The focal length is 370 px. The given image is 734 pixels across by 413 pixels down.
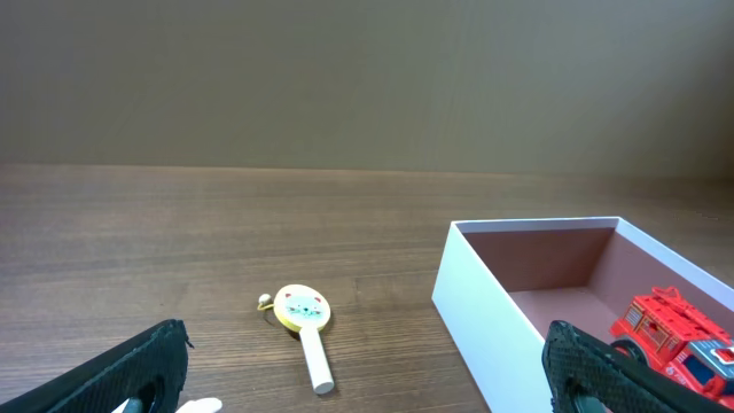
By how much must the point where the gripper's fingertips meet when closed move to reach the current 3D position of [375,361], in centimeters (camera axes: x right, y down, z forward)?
(0.6, 8.9, 20.1)

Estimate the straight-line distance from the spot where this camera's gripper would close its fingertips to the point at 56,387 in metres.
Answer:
0.061

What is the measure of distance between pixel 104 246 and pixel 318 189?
0.268m

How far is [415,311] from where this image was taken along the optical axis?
1.151 ft

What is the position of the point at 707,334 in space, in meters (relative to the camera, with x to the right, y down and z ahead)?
(0.244, 0.092, 0.266)

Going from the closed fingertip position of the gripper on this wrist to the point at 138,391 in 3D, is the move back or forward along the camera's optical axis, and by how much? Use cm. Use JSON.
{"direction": "back", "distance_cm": 1.8}

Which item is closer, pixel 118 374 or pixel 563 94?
pixel 118 374

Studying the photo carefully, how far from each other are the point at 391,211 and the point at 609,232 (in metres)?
0.256

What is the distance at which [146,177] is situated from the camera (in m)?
0.522

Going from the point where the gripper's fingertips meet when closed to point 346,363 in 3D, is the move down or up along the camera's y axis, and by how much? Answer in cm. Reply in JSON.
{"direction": "down", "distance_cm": 8.9}

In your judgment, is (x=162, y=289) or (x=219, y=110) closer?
(x=162, y=289)

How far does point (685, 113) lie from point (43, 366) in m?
0.985

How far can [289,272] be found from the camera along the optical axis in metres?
0.381

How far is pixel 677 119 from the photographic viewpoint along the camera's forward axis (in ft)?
2.313

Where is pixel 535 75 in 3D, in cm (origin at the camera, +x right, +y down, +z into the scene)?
(27.0, -21.6, 60.3)

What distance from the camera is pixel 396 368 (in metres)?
0.293

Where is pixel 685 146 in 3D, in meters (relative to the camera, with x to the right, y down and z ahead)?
(0.637, -0.123, 0.742)

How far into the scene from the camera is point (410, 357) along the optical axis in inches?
11.94

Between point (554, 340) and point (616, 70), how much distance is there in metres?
0.706

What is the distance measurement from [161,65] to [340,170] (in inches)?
11.46

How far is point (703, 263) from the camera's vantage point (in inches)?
19.21

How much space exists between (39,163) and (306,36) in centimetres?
42.0

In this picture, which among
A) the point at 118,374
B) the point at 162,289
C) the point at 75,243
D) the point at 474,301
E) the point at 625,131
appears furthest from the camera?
the point at 625,131

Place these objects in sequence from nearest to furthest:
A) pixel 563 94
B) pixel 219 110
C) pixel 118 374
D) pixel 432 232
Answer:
pixel 118 374 < pixel 432 232 < pixel 219 110 < pixel 563 94

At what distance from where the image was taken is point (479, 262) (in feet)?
0.912

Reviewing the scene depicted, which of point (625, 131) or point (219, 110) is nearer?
point (219, 110)

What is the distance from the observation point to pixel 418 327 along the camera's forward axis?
33.3 centimetres
